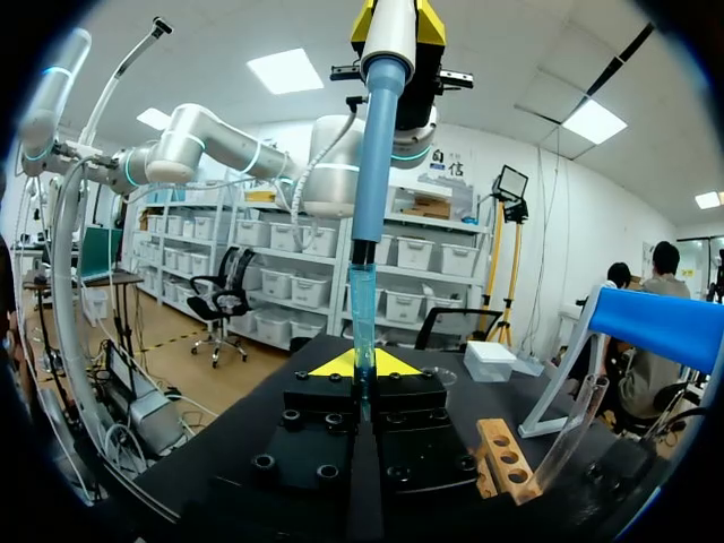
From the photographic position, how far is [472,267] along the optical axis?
176.0 centimetres

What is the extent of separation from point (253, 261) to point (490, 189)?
2.630 meters

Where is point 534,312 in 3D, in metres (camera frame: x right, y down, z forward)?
(1.843, 0.528, 2.110)

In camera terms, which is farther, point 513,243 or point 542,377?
point 513,243

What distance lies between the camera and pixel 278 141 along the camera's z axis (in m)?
2.578

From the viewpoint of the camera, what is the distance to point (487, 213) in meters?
2.178

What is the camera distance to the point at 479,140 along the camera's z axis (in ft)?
7.227

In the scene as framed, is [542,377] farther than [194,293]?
No

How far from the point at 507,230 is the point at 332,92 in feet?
7.609

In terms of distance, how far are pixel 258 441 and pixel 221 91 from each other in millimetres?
3105

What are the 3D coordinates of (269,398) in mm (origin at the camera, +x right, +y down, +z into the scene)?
(-165, 230, 339)

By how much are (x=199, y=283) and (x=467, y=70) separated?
3.304 meters

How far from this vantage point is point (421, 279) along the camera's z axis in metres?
2.165

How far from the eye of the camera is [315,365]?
19.60 inches

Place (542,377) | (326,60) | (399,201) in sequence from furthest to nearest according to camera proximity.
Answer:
1. (399,201)
2. (326,60)
3. (542,377)

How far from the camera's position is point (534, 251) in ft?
6.925

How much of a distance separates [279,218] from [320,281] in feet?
3.264

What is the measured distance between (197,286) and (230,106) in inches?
88.19

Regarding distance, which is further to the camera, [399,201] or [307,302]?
[399,201]

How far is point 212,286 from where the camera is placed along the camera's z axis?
6.867 ft

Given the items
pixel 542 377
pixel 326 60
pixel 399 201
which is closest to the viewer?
pixel 542 377

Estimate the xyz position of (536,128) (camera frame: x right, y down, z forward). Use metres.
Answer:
(1.823, -1.458, 1.753)

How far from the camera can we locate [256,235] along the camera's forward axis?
6.516ft
